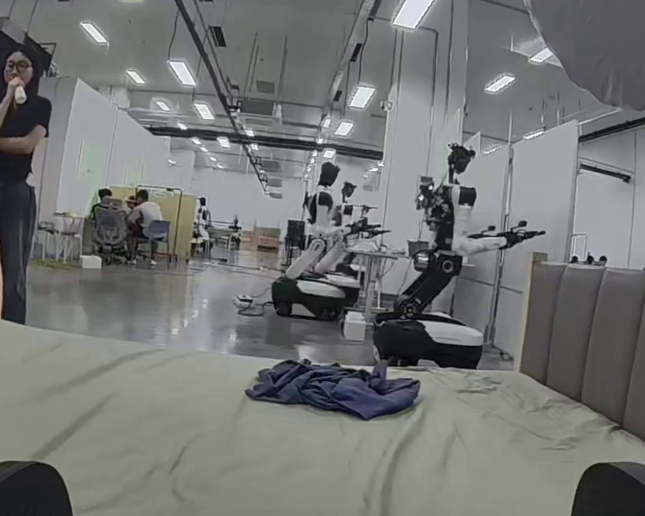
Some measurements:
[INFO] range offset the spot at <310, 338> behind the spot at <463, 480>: 3.00 m
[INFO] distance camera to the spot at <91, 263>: 6.00 m
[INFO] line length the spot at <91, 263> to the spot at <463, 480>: 6.48 m
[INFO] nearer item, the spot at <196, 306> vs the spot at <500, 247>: the spot at <500, 247>
